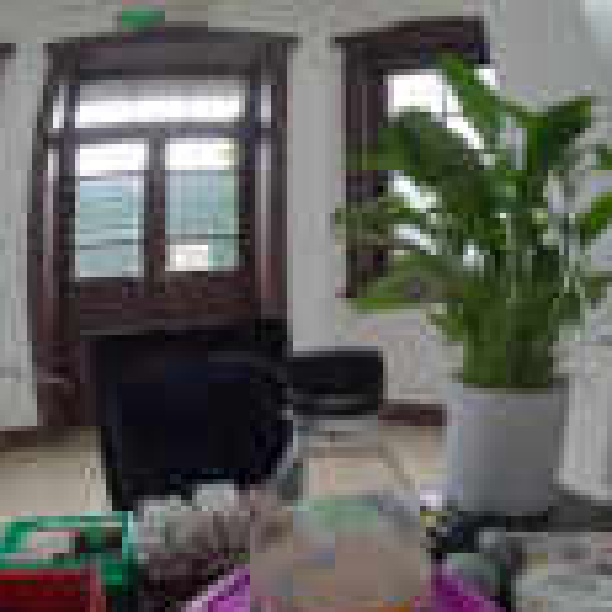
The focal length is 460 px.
Query: Work out which of the dark wooden double door located at (162, 204) and the red plastic basket located at (29, 609) is closer to the camera.
Result: red plastic basket
Query: How much extra depth does the surface at (226, 55) have over the surface at (481, 375) in meters? Round it. Digits only.
Result: 2.8
Query: The surface at (61, 290) vs the surface at (497, 103): is the first one nearer the camera?
Result: nope
Query: How much depth separates the surface at (34, 481) from the surface at (268, 156) in meters? Round it. Digits only.
Result: 1.1
Query: Find the depth of the surface at (290, 199). Report lengths in meters. Round it. Digits only.
Result: 3.4
